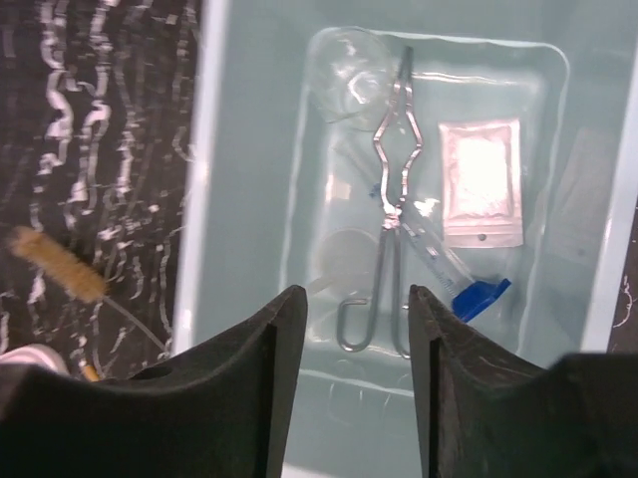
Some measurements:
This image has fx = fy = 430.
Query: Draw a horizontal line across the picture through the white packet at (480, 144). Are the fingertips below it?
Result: yes
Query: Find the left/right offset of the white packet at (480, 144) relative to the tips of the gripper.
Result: 8.9 centimeters to the right
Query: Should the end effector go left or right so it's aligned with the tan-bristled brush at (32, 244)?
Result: left
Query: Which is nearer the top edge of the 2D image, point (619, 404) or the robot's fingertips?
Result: the robot's fingertips
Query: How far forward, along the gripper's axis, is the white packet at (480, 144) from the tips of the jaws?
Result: 18.5 centimeters
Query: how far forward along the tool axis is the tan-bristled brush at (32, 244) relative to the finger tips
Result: 17.0 centimeters
